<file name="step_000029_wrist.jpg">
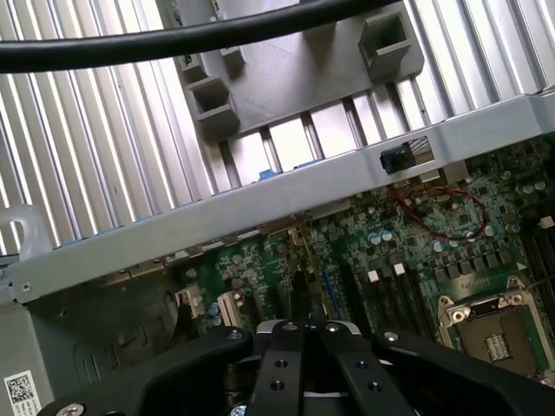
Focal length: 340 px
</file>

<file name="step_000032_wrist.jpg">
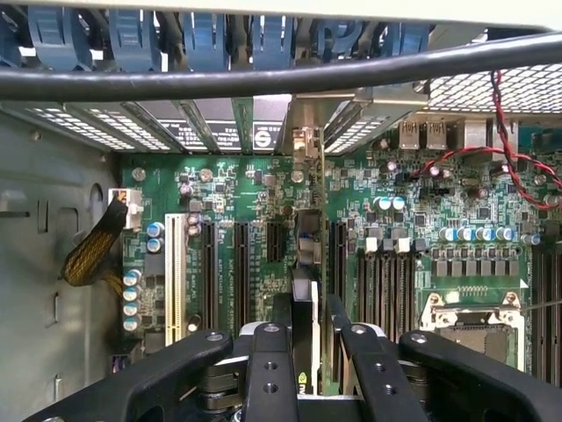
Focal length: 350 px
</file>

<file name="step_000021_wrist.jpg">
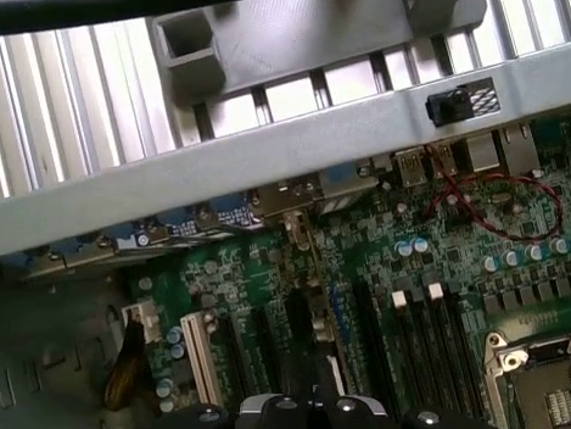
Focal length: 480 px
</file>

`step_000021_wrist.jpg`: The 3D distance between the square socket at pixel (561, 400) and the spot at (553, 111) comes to 8.1 inches.
